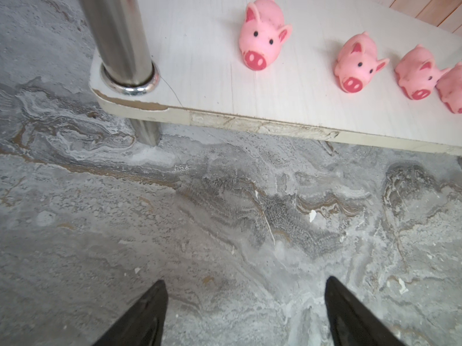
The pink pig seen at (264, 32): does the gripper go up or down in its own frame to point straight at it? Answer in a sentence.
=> In gripper coordinates, pointing straight at the pink pig seen at (264, 32) requires the gripper to move up.
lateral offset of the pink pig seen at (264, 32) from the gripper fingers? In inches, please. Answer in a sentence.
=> In the left-right direction, the pink pig seen at (264, 32) is displaced from the claw by 0.5 in to the right.
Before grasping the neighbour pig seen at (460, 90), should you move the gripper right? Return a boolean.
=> True
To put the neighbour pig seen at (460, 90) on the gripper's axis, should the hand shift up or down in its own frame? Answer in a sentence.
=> In the gripper's frame, the vertical direction toward the neighbour pig seen at (460, 90) is up.
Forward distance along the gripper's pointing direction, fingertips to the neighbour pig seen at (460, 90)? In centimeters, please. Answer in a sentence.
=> The axial distance from the jaws to the neighbour pig seen at (460, 90) is 15.5 cm.
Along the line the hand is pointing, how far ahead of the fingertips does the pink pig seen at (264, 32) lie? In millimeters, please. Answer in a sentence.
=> The pink pig seen at (264, 32) lies ahead of the gripper tips, along the gripper axis, by 92 mm.
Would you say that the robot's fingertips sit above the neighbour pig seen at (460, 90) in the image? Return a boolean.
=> False.
